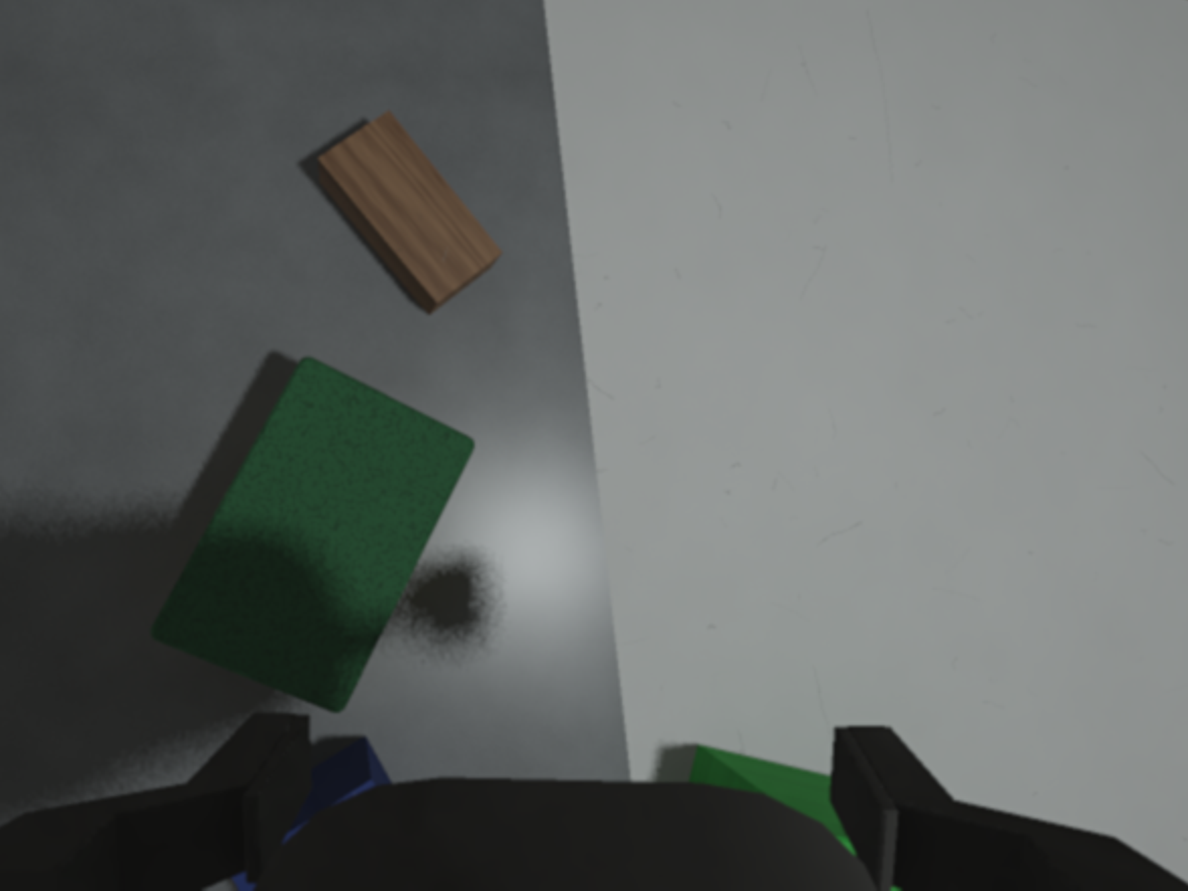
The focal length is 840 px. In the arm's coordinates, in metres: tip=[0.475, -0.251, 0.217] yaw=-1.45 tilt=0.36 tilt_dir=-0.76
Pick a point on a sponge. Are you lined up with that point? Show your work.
Sponge: at (316, 538)
Where the gripper would land: (452, 617)
Offset right in the picture ≈ -0.045 m
Offset up in the picture ≈ 0.030 m
Picture right, in the arm's axes = (cos(yaw), sin(yaw)) = (cos(-1.45), sin(-1.45)) = (0.121, -0.993)
Picture up, in the arm's axes = (-sin(yaw), cos(yaw)) = (0.993, 0.121)
Move = offset right * picture right + offset up * picture up = -0.045 * (0.121, -0.993) + 0.030 * (0.993, 0.121) = (0.024, 0.048) m
Target = tip + move = (0.475, -0.251) + (0.024, 0.048) = (0.499, -0.203) m
Distance to move = sqrt(0.024^2 + 0.048^2) = 0.054 m
Lined up (within 0.02 m)? 0.054 >= 0.02, so no
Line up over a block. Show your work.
Block: at (407, 211)
Where the gripper would land: (452, 617)
Offset right in the picture ≈ -0.021 m
Offset up in the picture ≈ 0.132 m
Picture right, in the arm's axes = (cos(yaw), sin(yaw)) = (cos(-1.45), sin(-1.45)) = (0.121, -0.993)
Picture up, in the arm's axes = (-sin(yaw), cos(yaw)) = (0.993, 0.121)
Move = offset right * picture right + offset up * picture up = -0.021 * (0.121, -0.993) + 0.132 * (0.993, 0.121) = (0.129, 0.037) m
Target = tip + move = (0.475, -0.251) + (0.129, 0.037) = (0.604, -0.214) m
Distance to move = sqrt(0.129^2 + 0.037^2) = 0.134 m
Already lined up (within 0.02 m)? 0.134 >= 0.02, so no
